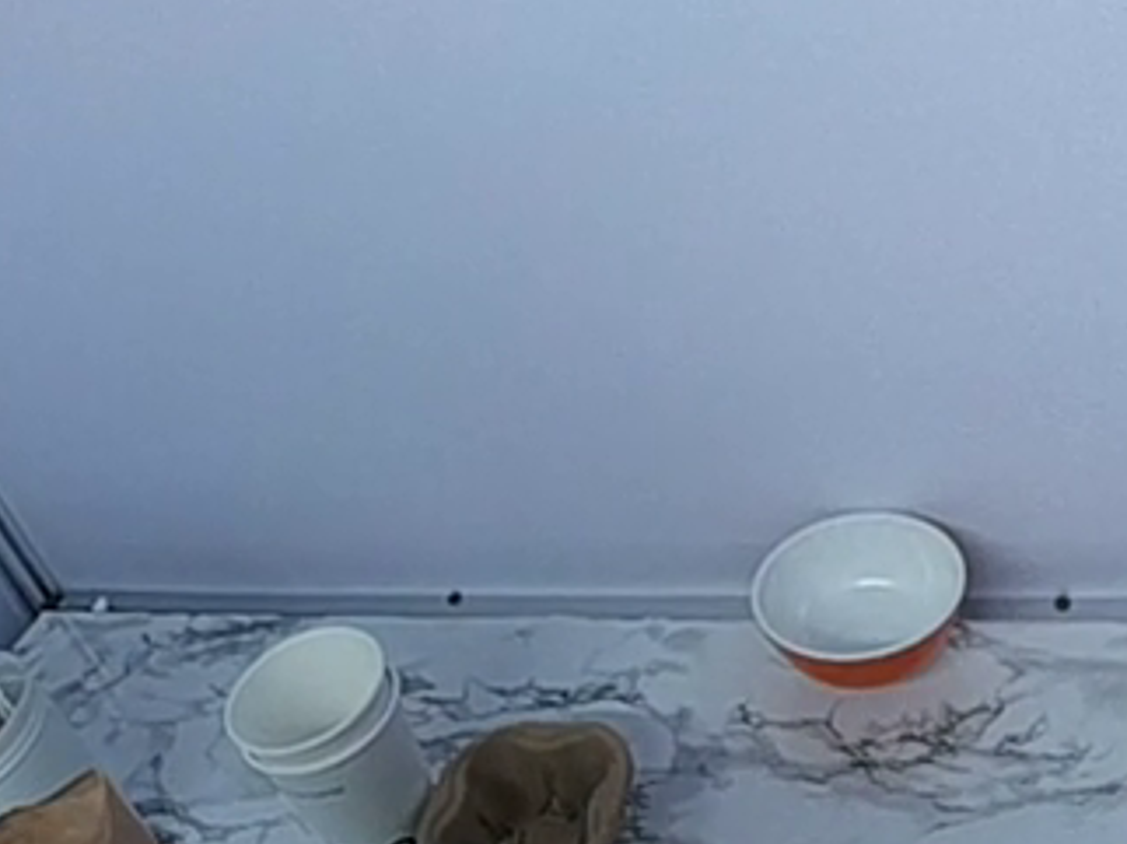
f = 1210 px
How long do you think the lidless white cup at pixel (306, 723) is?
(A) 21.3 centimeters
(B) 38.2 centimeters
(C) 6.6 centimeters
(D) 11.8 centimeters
D
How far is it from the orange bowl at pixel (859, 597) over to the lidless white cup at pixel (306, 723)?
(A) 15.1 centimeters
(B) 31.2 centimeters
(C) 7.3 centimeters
B
